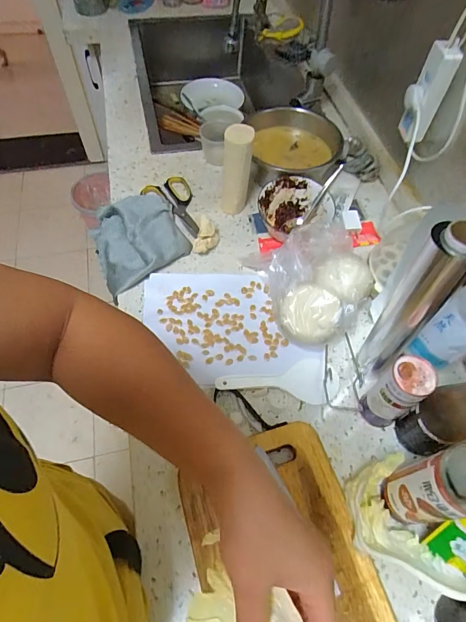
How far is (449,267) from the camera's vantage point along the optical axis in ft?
1.30

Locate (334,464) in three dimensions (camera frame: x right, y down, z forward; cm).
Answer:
(14.4, 21.7, 53.7)

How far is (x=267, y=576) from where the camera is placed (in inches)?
9.33

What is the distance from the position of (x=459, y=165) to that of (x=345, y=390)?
44.7 cm

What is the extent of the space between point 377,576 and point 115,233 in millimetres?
660

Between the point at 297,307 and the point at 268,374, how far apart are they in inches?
4.45

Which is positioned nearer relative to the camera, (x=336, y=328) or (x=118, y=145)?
(x=336, y=328)

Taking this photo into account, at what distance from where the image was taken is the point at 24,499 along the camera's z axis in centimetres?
21.5

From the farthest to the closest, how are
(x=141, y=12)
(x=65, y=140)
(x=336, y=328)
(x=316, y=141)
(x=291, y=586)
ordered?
1. (x=65, y=140)
2. (x=141, y=12)
3. (x=316, y=141)
4. (x=336, y=328)
5. (x=291, y=586)

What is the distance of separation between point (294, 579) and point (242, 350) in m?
0.39

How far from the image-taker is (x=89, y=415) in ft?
4.34

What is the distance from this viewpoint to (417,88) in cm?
63.8

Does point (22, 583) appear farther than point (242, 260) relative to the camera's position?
No

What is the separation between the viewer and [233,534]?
24.4cm

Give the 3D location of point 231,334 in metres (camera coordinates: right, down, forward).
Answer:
(-0.002, 0.039, 0.634)

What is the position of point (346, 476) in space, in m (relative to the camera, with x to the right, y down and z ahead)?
(0.157, 0.229, 0.525)

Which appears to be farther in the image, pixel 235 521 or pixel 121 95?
pixel 121 95

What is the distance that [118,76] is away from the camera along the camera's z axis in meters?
1.03

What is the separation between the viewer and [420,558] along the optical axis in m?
0.45

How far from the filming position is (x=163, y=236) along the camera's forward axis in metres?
0.72

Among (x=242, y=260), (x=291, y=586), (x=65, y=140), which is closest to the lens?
(x=291, y=586)

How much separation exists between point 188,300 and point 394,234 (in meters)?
0.38

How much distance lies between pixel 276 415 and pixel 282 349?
11.0 centimetres
